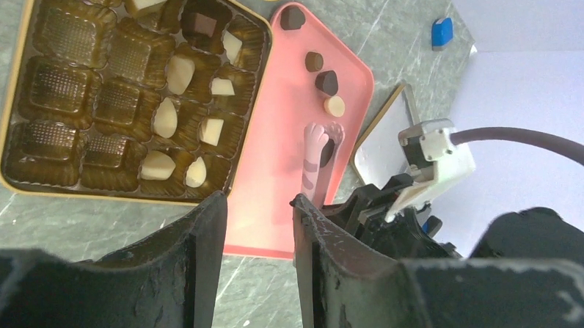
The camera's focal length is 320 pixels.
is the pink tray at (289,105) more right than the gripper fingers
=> yes
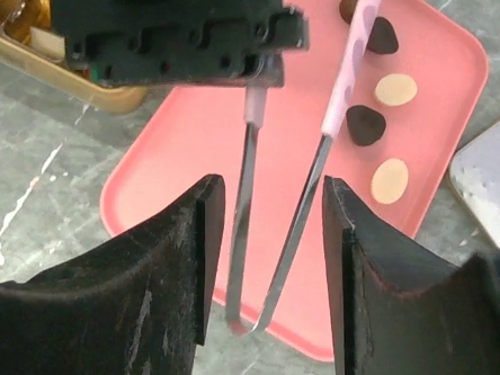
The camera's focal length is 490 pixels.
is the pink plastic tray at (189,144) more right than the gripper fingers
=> no
